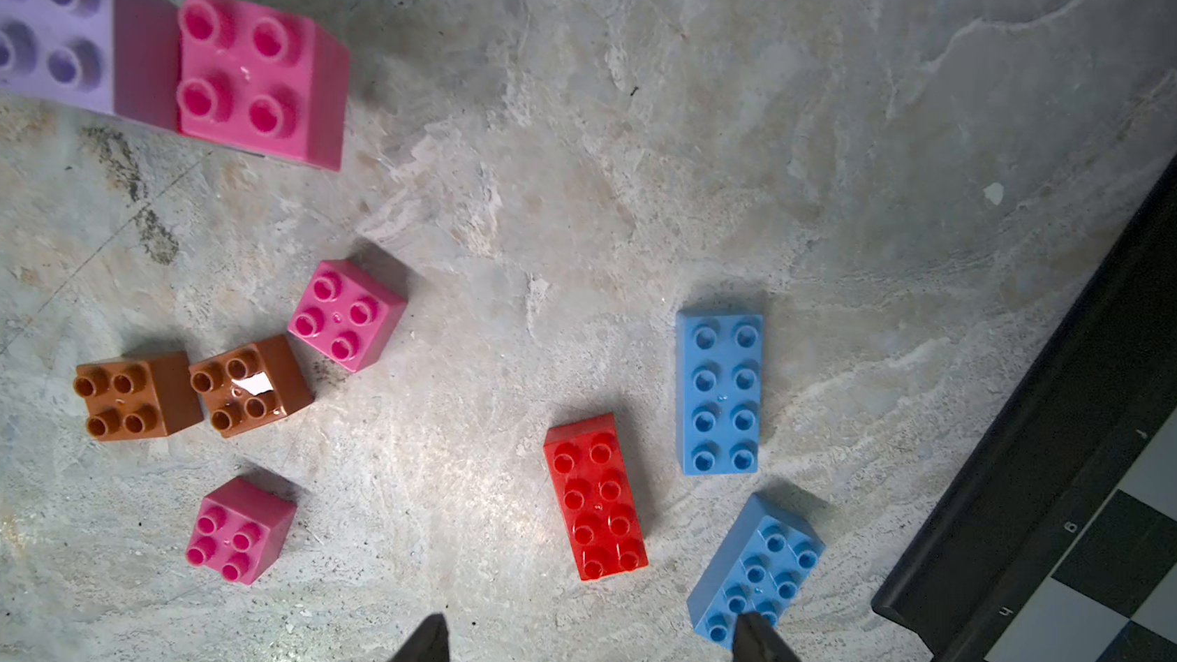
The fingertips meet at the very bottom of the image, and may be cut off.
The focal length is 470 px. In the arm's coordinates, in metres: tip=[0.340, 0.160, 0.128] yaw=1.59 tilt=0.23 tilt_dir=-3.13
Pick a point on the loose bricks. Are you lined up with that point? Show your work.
Loose bricks: at (595, 497)
Where the gripper would land: (585, 438)
Offset right in the image ~ 0.005 m
Offset up in the image ~ -0.025 m
Image right, in the arm's axes = (cos(yaw), sin(yaw)) = (cos(1.59), sin(1.59)) = (-0.019, 1.000)
Image up, in the arm's axes = (-sin(yaw), cos(yaw)) = (-1.000, -0.019)
Move = offset right * image right + offset up * image up = 0.005 * (-0.019, 1.000) + (-0.025) * (-1.000, -0.019) = (0.025, 0.005) m
New position = tip + move = (0.340, 0.160) + (0.025, 0.005) = (0.365, 0.165) m
Length of the move = sqrt(0.025**2 + 0.005**2) = 0.025 m
Lined up (within 0.02 m)? 0.025 >= 0.02, so no
